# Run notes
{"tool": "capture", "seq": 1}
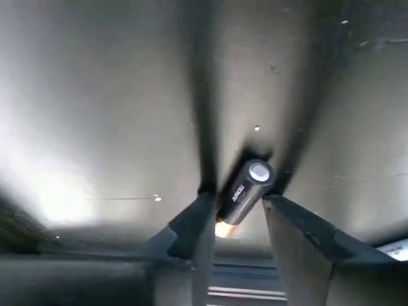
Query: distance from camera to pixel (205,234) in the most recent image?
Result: 2.8in
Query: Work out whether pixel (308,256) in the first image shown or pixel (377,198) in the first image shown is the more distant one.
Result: Pixel (377,198) in the first image shown
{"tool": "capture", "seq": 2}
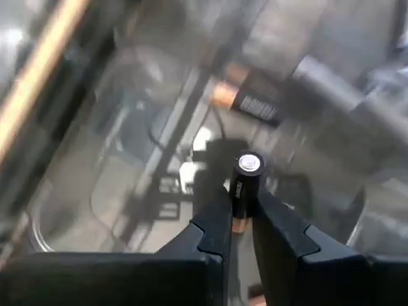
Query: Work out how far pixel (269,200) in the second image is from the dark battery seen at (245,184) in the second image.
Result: 0.5in
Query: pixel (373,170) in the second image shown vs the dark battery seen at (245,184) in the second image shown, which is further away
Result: Pixel (373,170) in the second image shown
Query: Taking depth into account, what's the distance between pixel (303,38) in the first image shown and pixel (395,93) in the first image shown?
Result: 1.0in
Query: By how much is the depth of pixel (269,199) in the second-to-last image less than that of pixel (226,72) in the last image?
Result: 3.0in
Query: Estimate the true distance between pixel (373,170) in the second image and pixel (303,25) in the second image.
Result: 3.9in
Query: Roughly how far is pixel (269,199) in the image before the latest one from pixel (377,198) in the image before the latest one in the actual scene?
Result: 1.6in
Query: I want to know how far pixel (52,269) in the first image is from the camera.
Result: 1.4in
